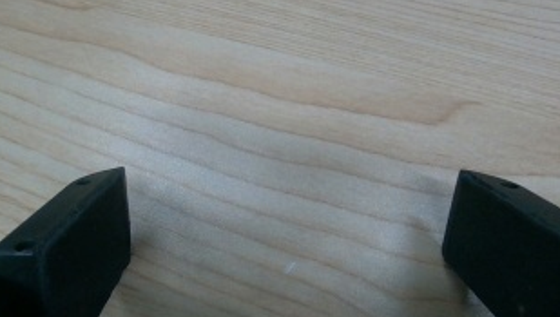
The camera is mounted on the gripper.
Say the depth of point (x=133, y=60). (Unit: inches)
Around 5.1 inches.
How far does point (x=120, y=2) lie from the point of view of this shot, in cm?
Somewhere near 14.3 centimeters.
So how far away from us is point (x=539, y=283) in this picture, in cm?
The camera is 6.8 centimeters from point (x=539, y=283).
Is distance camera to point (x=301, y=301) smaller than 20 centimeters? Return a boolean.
True
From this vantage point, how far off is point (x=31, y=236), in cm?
Approximately 5.8 centimeters.
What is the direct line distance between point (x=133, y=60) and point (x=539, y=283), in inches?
Estimated: 4.8 inches.
